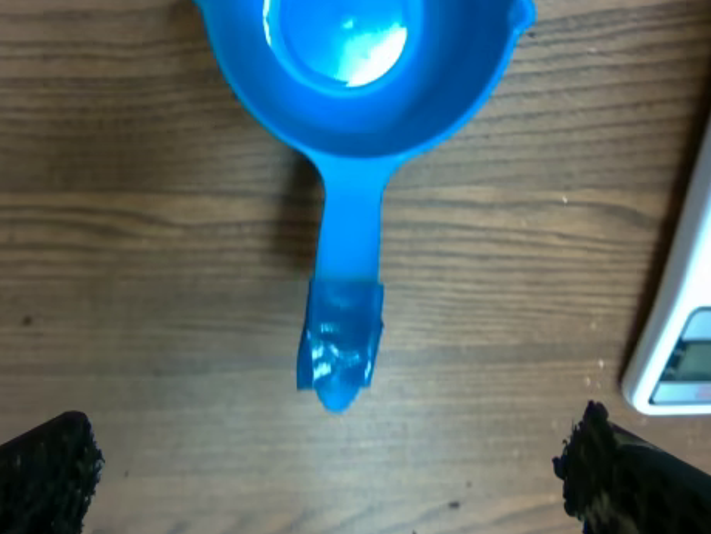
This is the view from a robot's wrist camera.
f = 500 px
**Give me the depth of the surface at x=577, y=499. Give it in centimeters.**
~10.0cm

**Is the surface at x=45, y=485 nearer the camera than the surface at x=418, y=189 is? Write 1 for yes and 0 for no.**
1

**Give the depth of the surface at x=265, y=358 relative to the camera. Give it in centimeters.**
~21.8cm

**What's the camera's distance to the surface at x=34, y=192? Give it in centimeters.**
~18.1cm

**Tell me how far into the scene the surface at x=340, y=113 sits, measured from the camera. Give it in centimeters.**
~18.2cm

**Based on this photo, what's the distance between the surface at x=340, y=113 and the surface at x=577, y=499? Give it in centimeters.**
~14.0cm

**how far between the surface at x=418, y=189 and the surface at x=265, y=358
Give it in centimeters.**
~9.7cm

